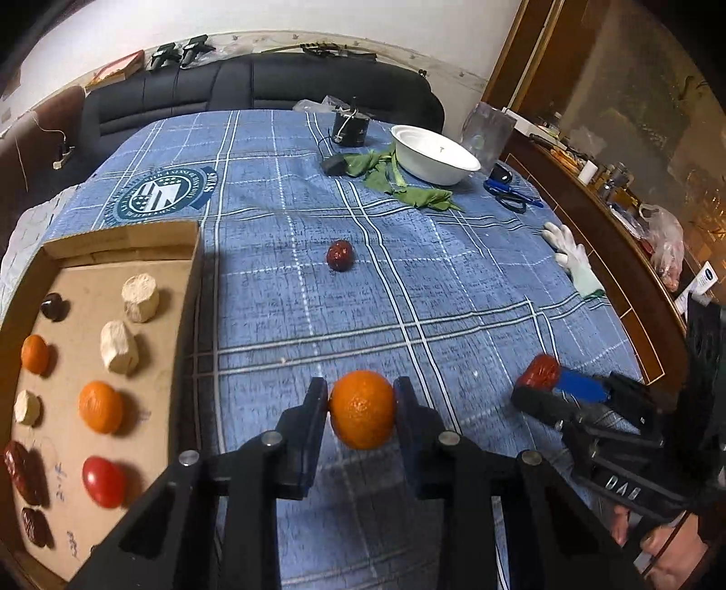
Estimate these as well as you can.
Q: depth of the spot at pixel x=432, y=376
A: Around 19.5 cm
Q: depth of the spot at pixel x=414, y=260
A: Around 26.0 cm
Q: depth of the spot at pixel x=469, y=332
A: Around 22.7 cm
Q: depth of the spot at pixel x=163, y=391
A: Around 14.0 cm
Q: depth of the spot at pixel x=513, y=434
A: Around 17.8 cm
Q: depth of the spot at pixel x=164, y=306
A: Around 17.2 cm
